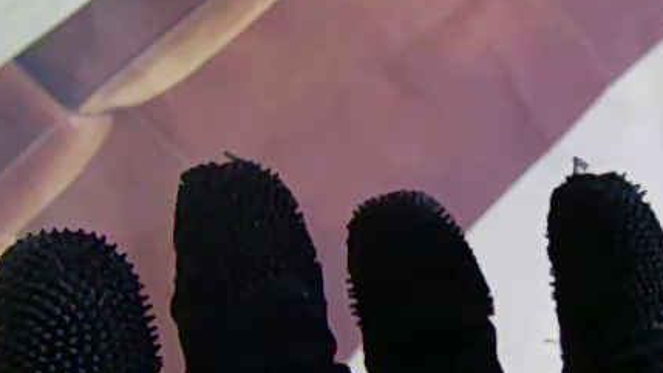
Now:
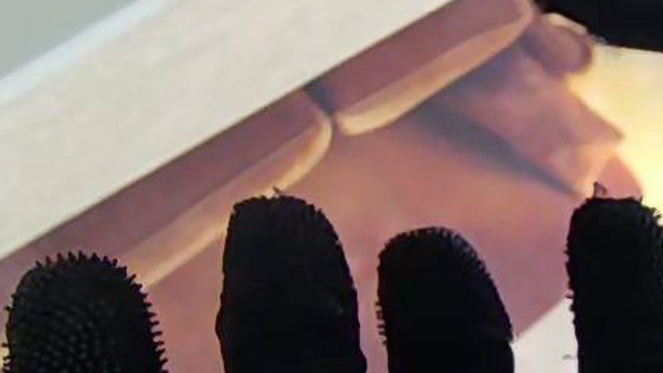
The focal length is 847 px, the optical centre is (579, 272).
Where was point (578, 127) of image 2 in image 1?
out of view
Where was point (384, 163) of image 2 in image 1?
out of view
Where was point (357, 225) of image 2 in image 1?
out of view
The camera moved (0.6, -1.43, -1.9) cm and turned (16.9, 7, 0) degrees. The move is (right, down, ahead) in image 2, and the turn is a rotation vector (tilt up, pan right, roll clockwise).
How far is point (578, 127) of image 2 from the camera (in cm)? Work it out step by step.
Same point in image 1: out of view, so can't triangulate
Depth by eye ≈ 102.1 cm
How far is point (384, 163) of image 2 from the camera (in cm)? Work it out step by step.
Same point in image 1: out of view, so can't triangulate
Depth by eye ≈ 87.2 cm
